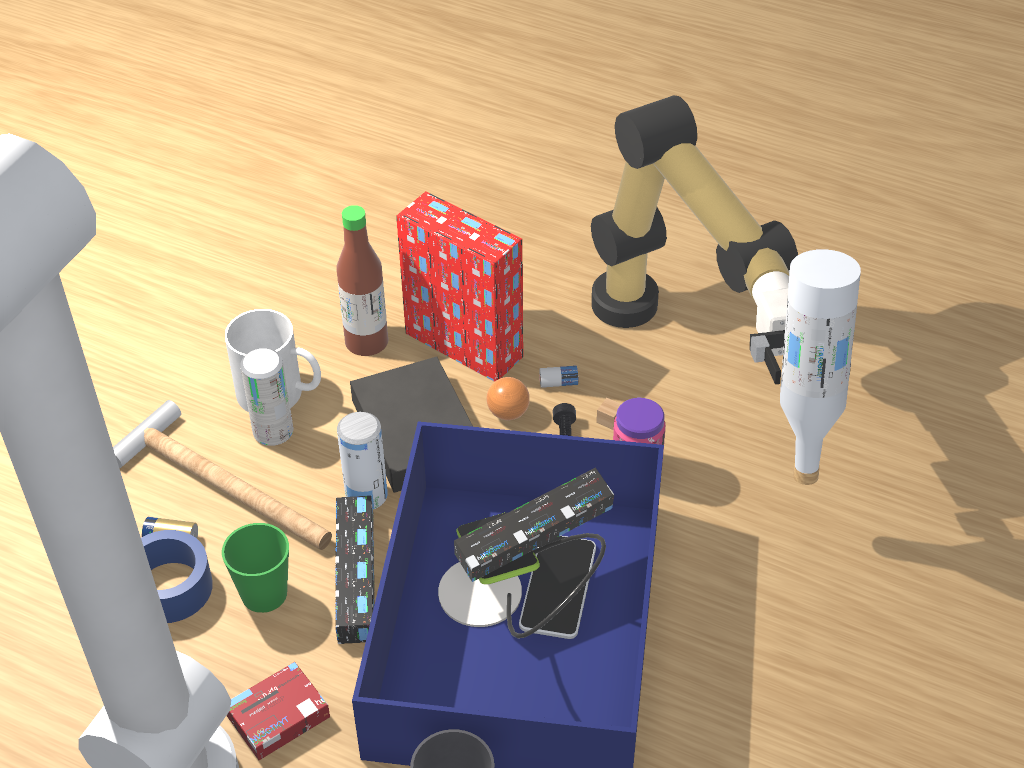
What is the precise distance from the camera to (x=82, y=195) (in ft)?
4.09

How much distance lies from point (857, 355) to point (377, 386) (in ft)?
2.15

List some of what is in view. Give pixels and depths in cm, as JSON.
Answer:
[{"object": "bottle", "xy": [817, 350], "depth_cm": 182.0}]

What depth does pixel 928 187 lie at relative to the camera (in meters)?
2.49

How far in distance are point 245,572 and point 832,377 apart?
729 mm

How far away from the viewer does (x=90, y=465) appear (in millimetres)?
1387

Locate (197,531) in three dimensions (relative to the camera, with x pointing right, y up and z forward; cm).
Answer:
(-38.8, -18.2, 203.7)

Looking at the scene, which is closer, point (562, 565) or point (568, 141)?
point (562, 565)

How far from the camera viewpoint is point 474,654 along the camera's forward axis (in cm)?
191.8

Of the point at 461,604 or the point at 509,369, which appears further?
the point at 509,369

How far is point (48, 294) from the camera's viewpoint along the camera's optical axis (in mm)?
1262

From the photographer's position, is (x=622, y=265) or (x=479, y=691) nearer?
(x=479, y=691)

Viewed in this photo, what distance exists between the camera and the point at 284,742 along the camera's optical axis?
183.7 centimetres

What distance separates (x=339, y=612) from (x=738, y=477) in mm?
542

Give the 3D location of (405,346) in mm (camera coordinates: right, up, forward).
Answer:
(-146, 52, 2270)

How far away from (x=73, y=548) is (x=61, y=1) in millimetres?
1672

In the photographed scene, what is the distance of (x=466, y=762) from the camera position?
1758mm

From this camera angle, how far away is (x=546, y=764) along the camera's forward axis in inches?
70.09
